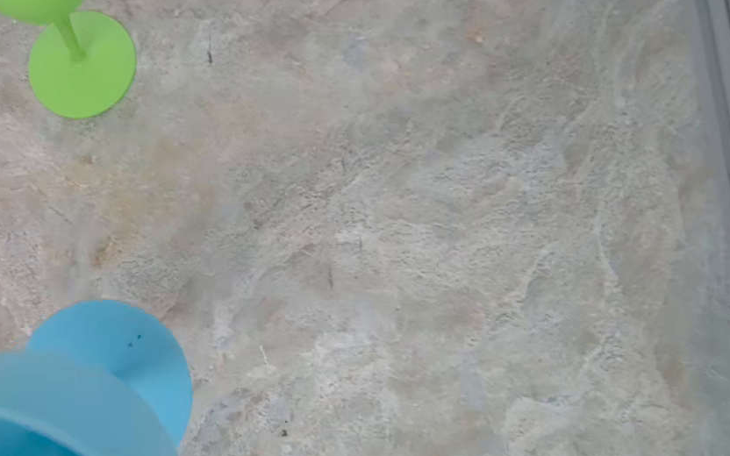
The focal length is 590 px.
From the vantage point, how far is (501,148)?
0.415m

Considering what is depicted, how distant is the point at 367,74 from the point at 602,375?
0.222m

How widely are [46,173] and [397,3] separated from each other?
259 mm

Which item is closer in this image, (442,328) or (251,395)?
(251,395)

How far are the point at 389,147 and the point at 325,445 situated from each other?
0.179m

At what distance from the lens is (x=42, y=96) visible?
36.2cm

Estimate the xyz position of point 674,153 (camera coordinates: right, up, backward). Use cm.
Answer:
(17.9, 4.1, -43.4)

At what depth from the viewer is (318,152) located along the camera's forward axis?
39.1cm

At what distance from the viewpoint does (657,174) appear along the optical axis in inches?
16.85

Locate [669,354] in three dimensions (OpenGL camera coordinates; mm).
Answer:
(166, -71, -398)

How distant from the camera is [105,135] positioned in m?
0.366

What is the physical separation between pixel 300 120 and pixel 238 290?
0.114 meters

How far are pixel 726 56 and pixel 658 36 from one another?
54 mm

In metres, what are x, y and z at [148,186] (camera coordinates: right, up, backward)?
(-0.140, 0.026, -0.363)

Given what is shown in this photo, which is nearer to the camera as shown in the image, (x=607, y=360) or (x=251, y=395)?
(x=251, y=395)

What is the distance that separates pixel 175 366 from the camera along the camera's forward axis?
0.767ft

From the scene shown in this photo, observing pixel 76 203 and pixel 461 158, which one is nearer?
pixel 76 203

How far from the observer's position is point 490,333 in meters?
0.381

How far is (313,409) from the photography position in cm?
34.8

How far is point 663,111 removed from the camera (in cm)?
44.0

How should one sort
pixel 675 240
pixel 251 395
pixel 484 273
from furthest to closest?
pixel 675 240 > pixel 484 273 > pixel 251 395

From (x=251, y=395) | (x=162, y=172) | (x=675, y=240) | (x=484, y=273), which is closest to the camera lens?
(x=251, y=395)

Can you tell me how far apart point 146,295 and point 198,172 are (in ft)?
0.272
